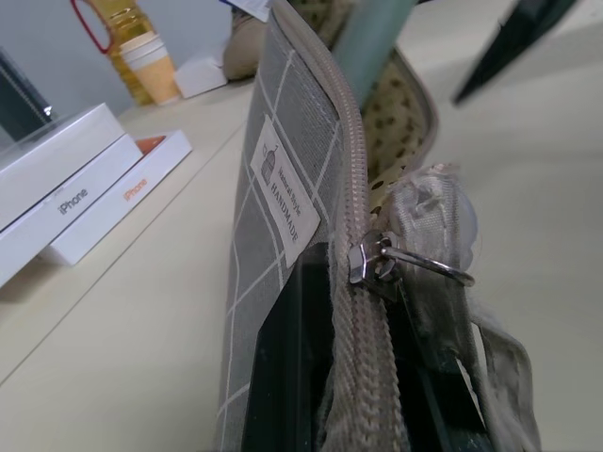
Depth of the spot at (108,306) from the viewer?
24 cm.

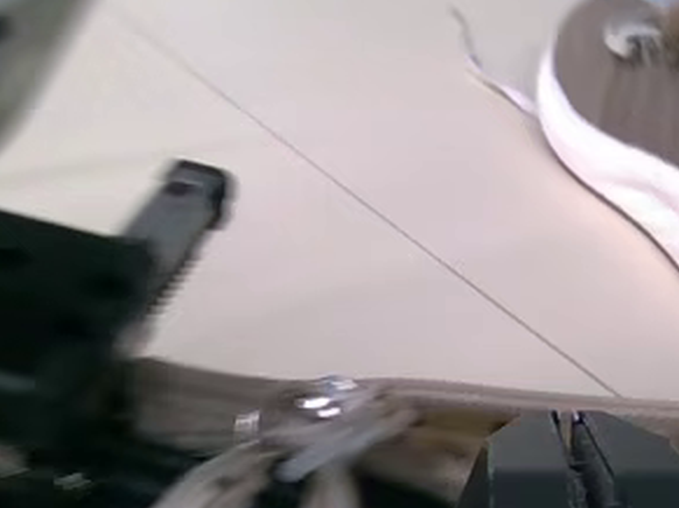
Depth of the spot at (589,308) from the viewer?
38 cm.

